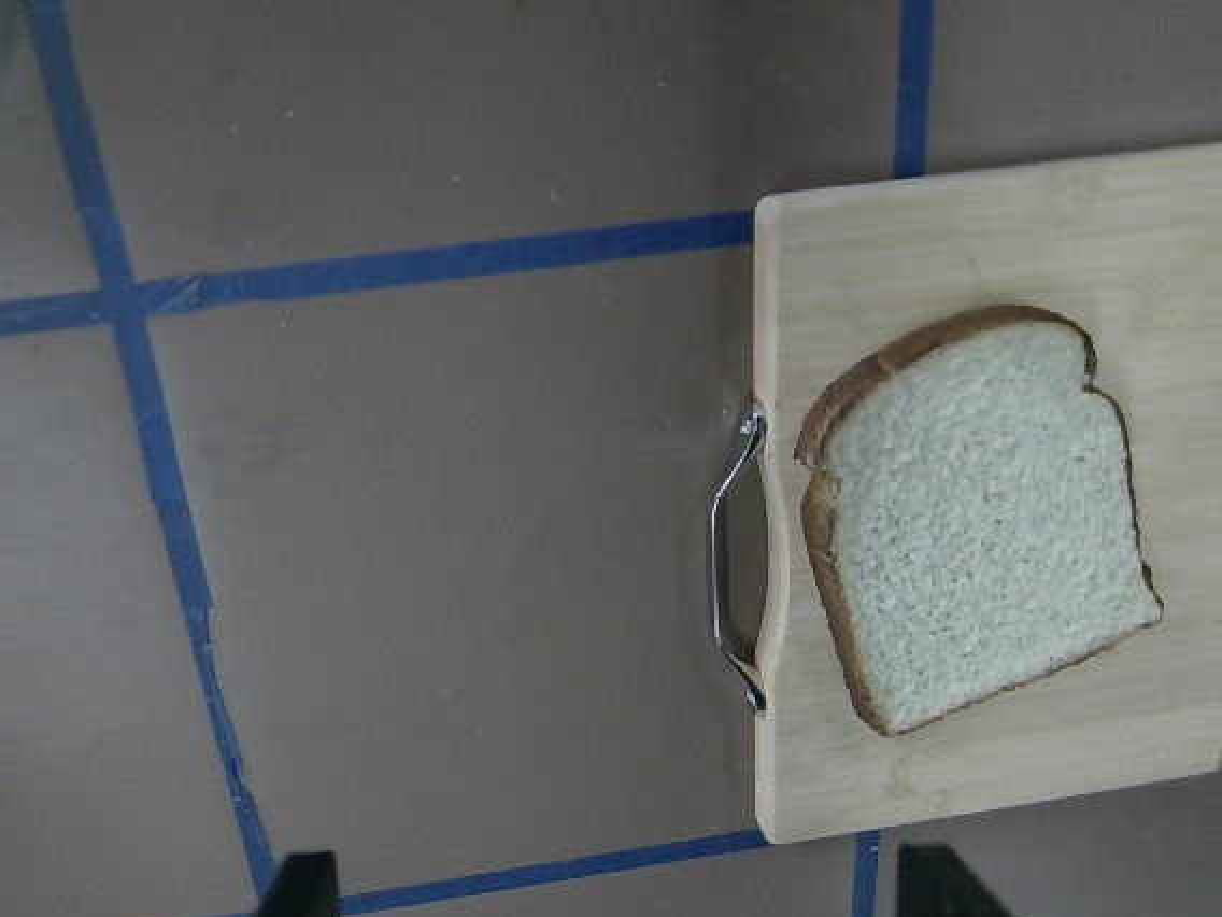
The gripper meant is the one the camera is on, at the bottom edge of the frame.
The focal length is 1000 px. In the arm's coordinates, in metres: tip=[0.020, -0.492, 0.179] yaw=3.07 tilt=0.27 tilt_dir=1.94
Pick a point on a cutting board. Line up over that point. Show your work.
Cutting board: at (1109, 242)
Spot straight below the gripper: (507, 505)
Error right in the picture ≈ 0.186 m
Error up in the picture ≈ 0.078 m
Picture right, in the arm's axes = (cos(yaw), sin(yaw)) = (cos(3.07), sin(3.07)) = (-0.997, 0.072)
Picture up, in the arm's axes = (-sin(yaw), cos(yaw)) = (-0.072, -0.997)
Move = error right × picture right + error up × picture up = 0.186 × (-0.997, 0.072) + 0.078 × (-0.072, -0.997) = (-0.191, -0.064) m
Target = tip + move = (0.020, -0.492) + (-0.191, -0.064) = (-0.171, -0.556) m
Distance to move = √((-0.191)² + (-0.064)²) = 0.201 m
Lined up before moving (within 0.02 m)? 0.201 ≥ 0.02, so no
